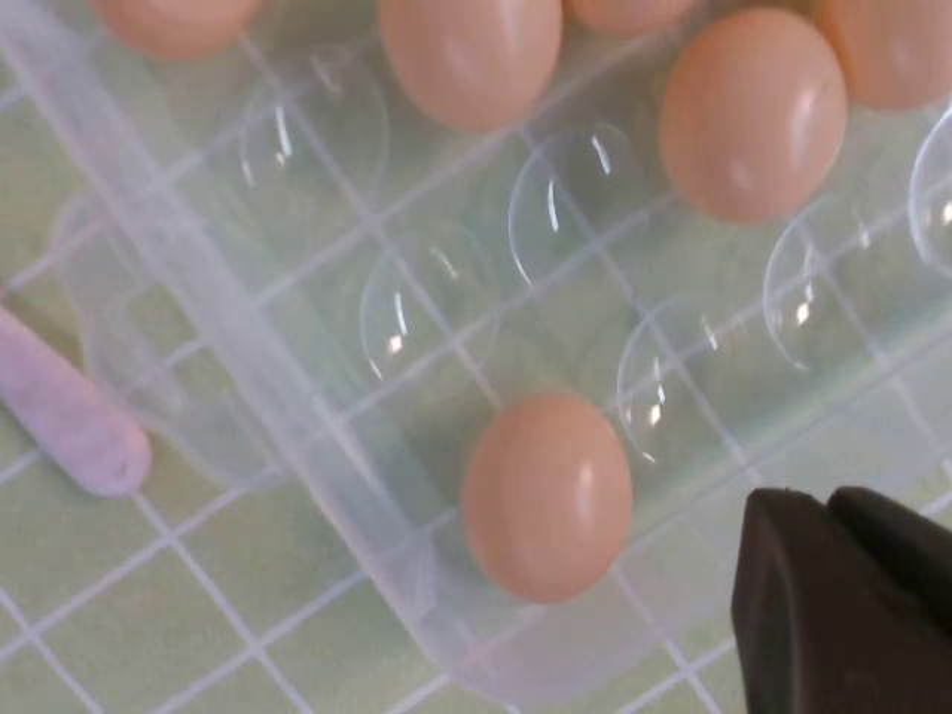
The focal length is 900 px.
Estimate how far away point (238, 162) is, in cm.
24.7
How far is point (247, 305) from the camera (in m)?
0.251
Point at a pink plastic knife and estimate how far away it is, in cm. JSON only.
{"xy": [66, 418], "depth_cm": 24.3}
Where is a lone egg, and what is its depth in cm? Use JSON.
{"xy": [546, 496], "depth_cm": 21.5}
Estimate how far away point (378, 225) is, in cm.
24.9
